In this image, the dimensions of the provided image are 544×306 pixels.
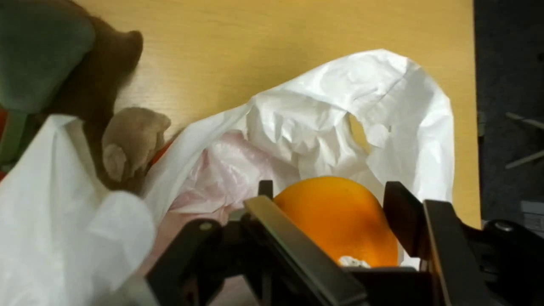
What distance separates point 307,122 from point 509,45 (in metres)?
2.470

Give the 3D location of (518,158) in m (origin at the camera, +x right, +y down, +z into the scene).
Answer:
(1.654, 0.025, 2.101)

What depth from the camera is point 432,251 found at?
9.9 centimetres

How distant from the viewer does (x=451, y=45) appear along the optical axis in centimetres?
52.4

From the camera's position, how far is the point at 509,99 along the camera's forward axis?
2.045m

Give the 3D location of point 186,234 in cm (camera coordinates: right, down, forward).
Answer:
(-2.9, 2.7, 10.6)

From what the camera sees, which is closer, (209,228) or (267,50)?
(209,228)

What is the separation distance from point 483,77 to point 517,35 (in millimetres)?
466

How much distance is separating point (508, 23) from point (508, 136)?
2.417 ft

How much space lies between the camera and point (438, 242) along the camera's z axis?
9.8 centimetres

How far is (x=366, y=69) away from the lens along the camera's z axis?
0.208 m

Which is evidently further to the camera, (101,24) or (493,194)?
(493,194)

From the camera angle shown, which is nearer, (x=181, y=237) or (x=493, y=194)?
(x=181, y=237)

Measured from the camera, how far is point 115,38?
10.44 inches

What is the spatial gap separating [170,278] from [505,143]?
8.157ft

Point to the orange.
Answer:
(335, 216)

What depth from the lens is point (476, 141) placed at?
21.88 inches

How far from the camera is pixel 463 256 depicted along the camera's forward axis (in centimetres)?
9.2
